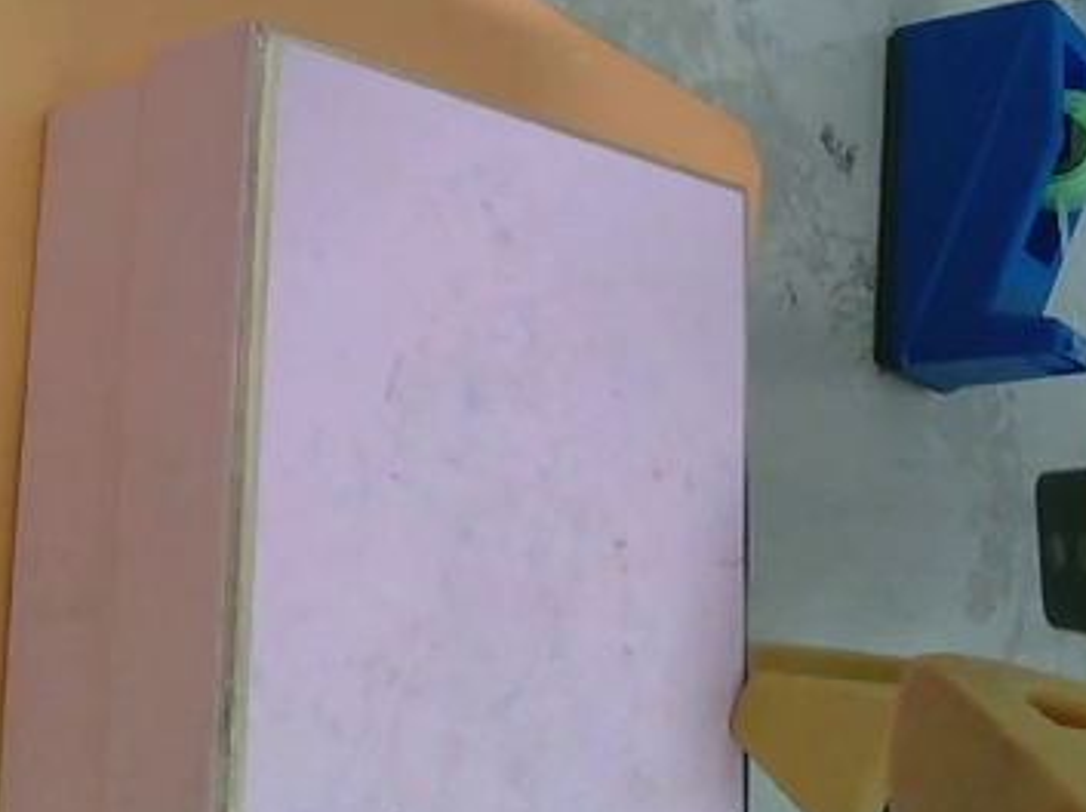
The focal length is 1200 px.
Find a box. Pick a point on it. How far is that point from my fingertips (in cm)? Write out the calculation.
Where the fingertips would meet: pixel (428, 715), depth ≈ 9.4 cm
Box: pixel (379, 632), depth ≈ 19.5 cm
Ahead = object depth - fingertip depth = 19.5 - 9.4 = 10.1 cm
Right of the fingertips ≈ -0.7 cm
Down from the fingertips ≈ 2.3 cm
Total distance = √(ahead² + right² + down²) = √(10.1² + (-0.7)² + 2.3²) = 10.4 cm
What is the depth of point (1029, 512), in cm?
59.5
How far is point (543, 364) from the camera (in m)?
0.228
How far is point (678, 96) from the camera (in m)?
0.399
